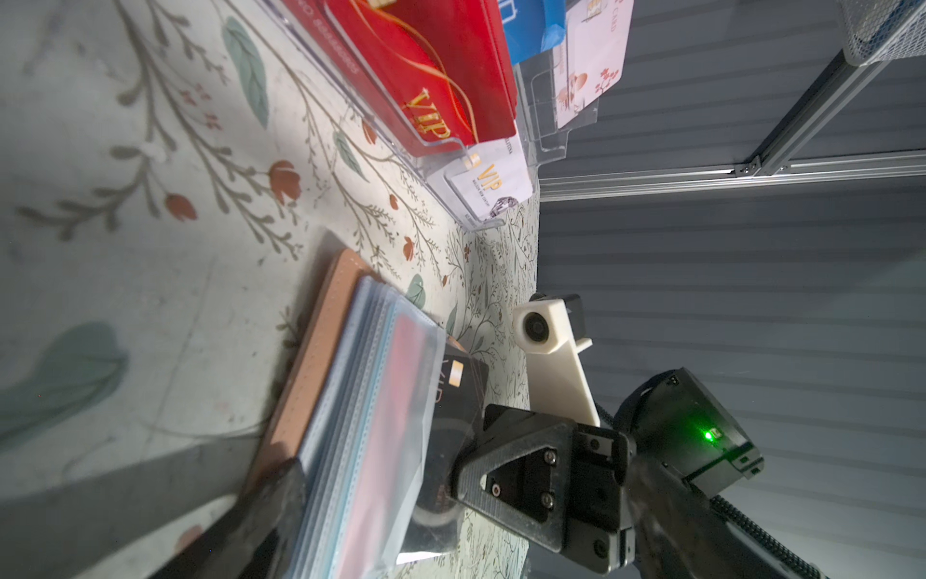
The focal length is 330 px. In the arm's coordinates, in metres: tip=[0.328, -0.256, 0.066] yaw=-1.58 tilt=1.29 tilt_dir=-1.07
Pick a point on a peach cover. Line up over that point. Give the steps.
Peach cover: pixel (321, 361)
Going straight down, the gripper lands at: (345, 458)
Error right in the image ≈ -0.003 m
Error up in the image ≈ 0.029 m
Image right, in the arm's axes = (cos(yaw), sin(yaw)) = (cos(-1.58), sin(-1.58)) = (-0.009, -1.000)
Image up, in the arm's axes = (-sin(yaw), cos(yaw)) = (1.000, -0.009)
Move = error right * image right + error up * image up = -0.003 * (-0.009, -1.000) + 0.029 * (1.000, -0.009) = (0.029, 0.003) m
Goal = tip + move = (0.328, -0.256) + (0.029, 0.003) = (0.357, -0.253) m
Distance to move = sqrt(0.029^2 + 0.003^2) = 0.029 m
Lined up before moving (within 0.02 m)? 0.029 >= 0.02, so no
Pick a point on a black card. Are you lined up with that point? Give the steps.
Black card: pixel (461, 391)
Going straight down, the gripper lands at: (345, 458)
Error right in the image ≈ 0.073 m
Error up in the image ≈ 0.003 m
Image right, in the arm's axes = (cos(yaw), sin(yaw)) = (cos(-1.58), sin(-1.58)) = (-0.009, -1.000)
Image up, in the arm's axes = (-sin(yaw), cos(yaw)) = (1.000, -0.009)
Move = error right * image right + error up * image up = 0.073 * (-0.009, -1.000) + 0.003 * (1.000, -0.009) = (0.002, -0.073) m
Goal = tip + move = (0.328, -0.256) + (0.002, -0.073) = (0.330, -0.329) m
Distance to move = sqrt(0.002^2 + (-0.073)^2) = 0.073 m
Lined up (within 0.02 m)? 0.073 >= 0.02, so no
